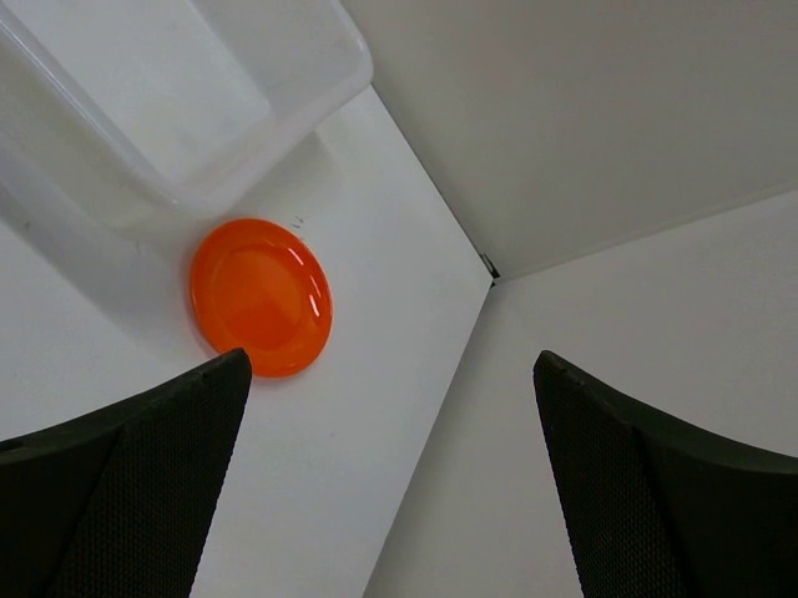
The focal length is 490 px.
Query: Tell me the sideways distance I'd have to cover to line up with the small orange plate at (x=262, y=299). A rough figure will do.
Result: Left by 5 inches
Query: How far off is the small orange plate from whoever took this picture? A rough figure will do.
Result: 18 inches
